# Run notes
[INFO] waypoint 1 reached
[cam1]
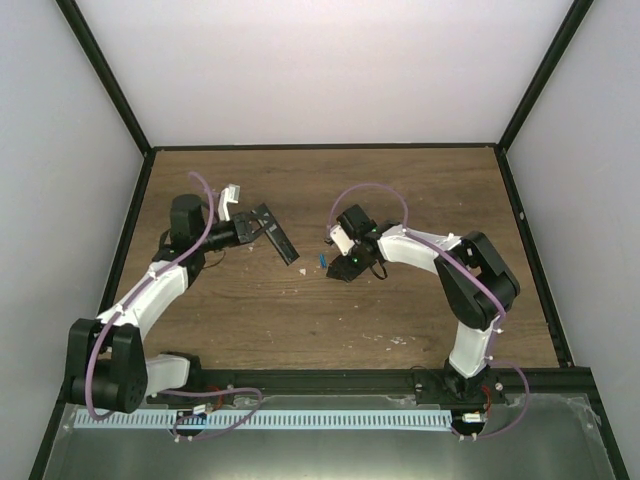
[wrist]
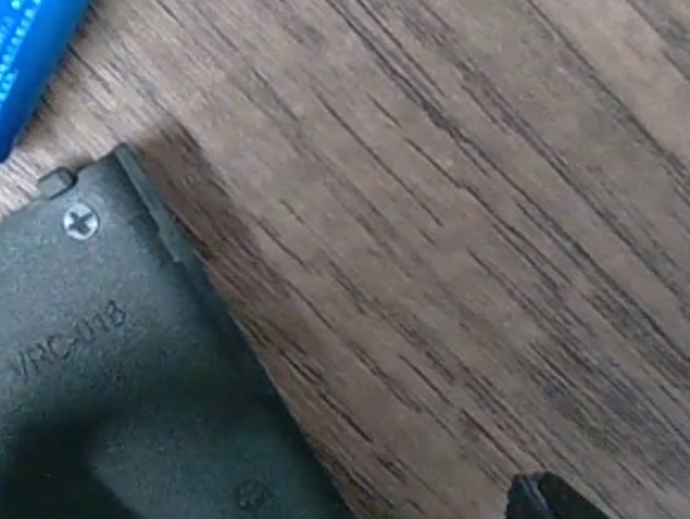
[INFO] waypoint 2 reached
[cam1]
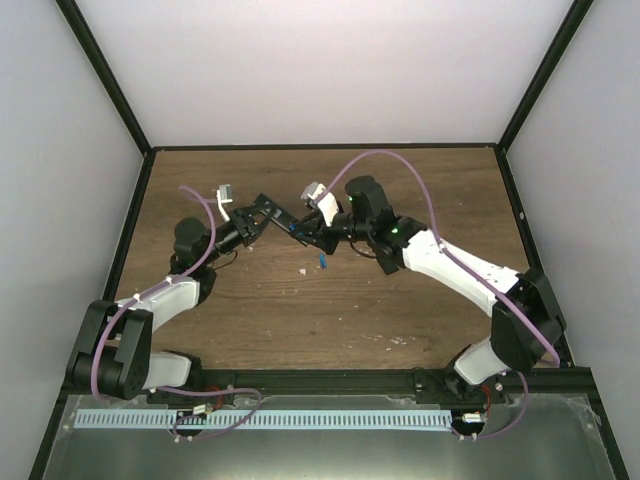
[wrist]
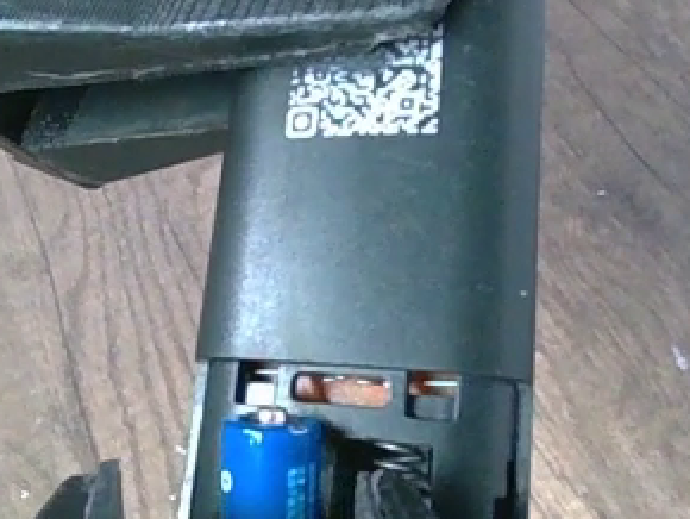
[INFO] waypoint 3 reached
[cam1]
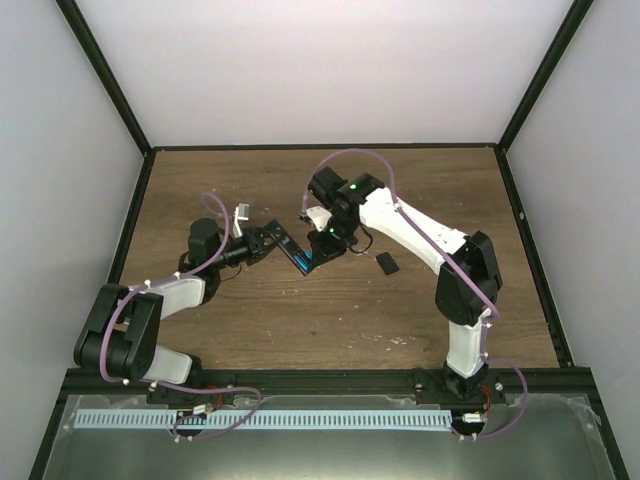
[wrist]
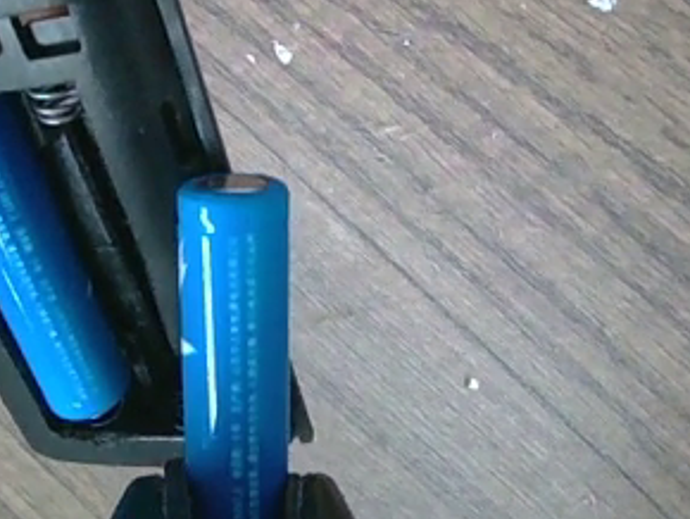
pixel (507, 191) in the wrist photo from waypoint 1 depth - 10.2 cm.
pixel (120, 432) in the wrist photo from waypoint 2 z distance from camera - 36.3 cm.
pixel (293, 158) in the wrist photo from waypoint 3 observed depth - 23.2 cm.
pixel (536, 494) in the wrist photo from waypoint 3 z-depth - 24.5 cm.
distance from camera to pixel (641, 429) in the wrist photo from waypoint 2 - 34.0 cm.
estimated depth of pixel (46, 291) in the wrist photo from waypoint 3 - 9.6 cm.
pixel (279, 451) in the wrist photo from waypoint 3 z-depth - 9.2 cm.
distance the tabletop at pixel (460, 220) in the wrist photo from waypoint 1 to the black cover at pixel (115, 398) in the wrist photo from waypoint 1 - 4.3 cm.
